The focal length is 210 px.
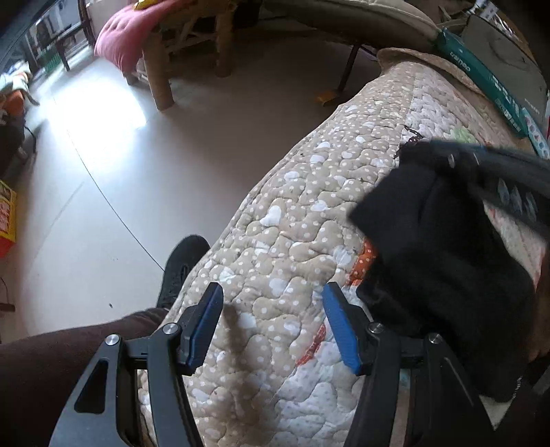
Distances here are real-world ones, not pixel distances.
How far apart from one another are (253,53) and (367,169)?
89.2 centimetres

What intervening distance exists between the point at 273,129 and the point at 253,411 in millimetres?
605

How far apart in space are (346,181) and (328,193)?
0.02 metres

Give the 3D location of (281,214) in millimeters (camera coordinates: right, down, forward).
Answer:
(5, -12, 151)

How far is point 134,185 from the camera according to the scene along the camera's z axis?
44.9 cm

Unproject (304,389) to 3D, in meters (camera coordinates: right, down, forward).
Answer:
(0.017, 0.088, 0.093)

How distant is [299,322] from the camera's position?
111mm

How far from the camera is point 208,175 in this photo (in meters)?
0.49

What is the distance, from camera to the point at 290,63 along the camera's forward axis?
674 millimetres

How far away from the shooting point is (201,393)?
95 millimetres

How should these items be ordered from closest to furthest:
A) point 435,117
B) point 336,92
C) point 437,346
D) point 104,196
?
1. point 437,346
2. point 435,117
3. point 104,196
4. point 336,92

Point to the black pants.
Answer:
(443, 272)

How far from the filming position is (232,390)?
0.10 meters

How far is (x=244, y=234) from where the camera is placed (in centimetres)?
15.9

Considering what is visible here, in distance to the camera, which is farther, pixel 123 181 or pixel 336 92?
pixel 336 92

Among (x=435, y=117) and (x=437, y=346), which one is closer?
(x=437, y=346)

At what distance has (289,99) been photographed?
1.964ft

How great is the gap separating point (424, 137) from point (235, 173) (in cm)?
41.8
